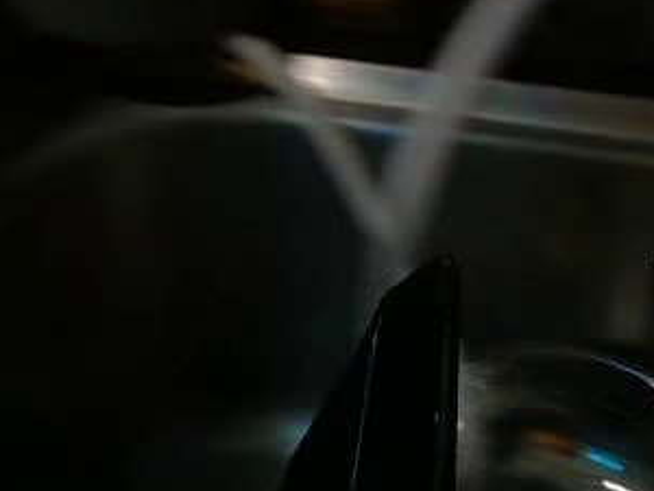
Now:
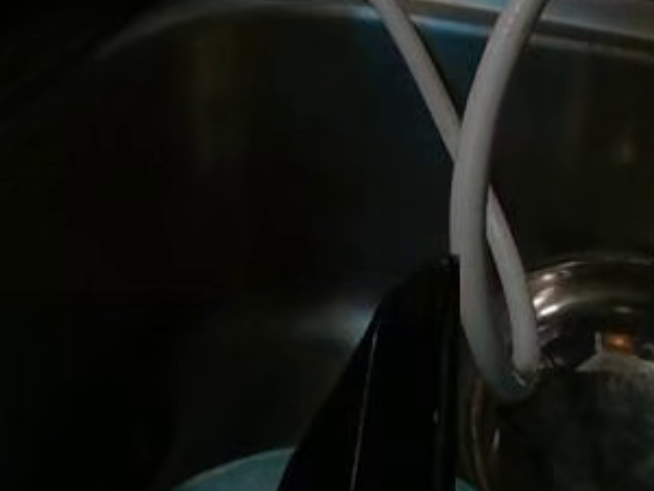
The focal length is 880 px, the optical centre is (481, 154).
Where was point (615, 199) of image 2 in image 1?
[558, 295]
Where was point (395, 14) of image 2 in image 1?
[321, 116]
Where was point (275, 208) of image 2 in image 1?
[204, 322]
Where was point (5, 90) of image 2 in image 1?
out of view
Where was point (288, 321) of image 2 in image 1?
[224, 437]
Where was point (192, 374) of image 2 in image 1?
out of view
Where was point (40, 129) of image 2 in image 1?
out of view
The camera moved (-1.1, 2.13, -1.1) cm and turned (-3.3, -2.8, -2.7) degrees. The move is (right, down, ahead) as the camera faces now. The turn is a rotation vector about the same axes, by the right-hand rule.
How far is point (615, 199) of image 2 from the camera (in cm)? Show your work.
In image 1: (558, 295)
Lens distortion: small
Corrected for the turn = (558, 295) rotated by (3.3, 2.8, 2.7) degrees = (595, 249)
Shift in y = 249 - 199 = 50 px
Pixels from centre = 249 - 154 = 95 px
Depth = (focal length * move down - pixels from centre * move ahead) / shift = (880 * 2.13 - 95 * (-1.1)) / 50 = (1874.4 - (-104.5)) / 50 = 1978.9 / 50 = 39.6 cm
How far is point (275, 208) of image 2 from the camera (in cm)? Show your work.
In image 1: (204, 322)
Lens distortion: small
Corrected for the turn = (204, 322) rotated by (3.3, 2.8, 2.7) degrees = (247, 256)
Shift in y = 256 - 208 = 48 px
Pixels from centre = 256 - 154 = 102 px
Depth = (focal length * move down - pixels from centre * move ahead) / shift = (880 * 2.13 - 102 * (-1.1)) / 48 = (1874.4 - (-112.2)) / 48 = 1986.6 / 48 = 41.4 cm
